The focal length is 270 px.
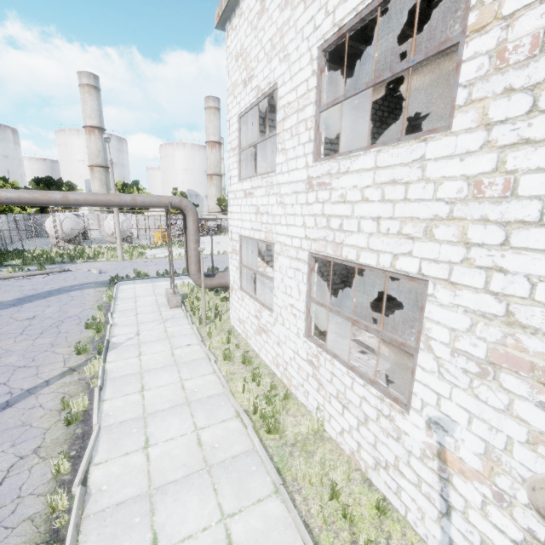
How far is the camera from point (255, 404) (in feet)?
21.2

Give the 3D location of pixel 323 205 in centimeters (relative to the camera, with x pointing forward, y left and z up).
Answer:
(555, -103, 136)

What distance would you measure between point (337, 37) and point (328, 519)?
805cm

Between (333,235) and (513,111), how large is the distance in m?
3.02

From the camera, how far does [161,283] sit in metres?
17.8

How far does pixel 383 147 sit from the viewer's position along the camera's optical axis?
4.14 metres

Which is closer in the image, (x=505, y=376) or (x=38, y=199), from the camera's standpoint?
(x=505, y=376)

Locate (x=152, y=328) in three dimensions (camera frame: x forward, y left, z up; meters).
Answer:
(11.20, 4.92, -2.29)

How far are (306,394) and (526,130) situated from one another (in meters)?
6.22

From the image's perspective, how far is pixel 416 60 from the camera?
142 inches

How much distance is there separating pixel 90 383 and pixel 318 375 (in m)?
6.18

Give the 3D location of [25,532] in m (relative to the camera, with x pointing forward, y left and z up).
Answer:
(4.11, 3.71, -3.92)

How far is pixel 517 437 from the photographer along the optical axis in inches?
116

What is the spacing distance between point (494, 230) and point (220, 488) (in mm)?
5725

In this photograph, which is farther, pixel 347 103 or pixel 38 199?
pixel 347 103

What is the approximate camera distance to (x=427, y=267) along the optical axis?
369 cm

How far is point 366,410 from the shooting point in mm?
4945

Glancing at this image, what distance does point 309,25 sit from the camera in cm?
545

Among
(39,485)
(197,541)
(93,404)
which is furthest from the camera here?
(93,404)

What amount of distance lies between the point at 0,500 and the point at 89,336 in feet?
21.1

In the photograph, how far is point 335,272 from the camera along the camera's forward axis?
1366 cm

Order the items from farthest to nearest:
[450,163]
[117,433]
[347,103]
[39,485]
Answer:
[347,103], [117,433], [39,485], [450,163]

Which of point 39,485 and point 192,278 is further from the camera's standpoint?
point 192,278
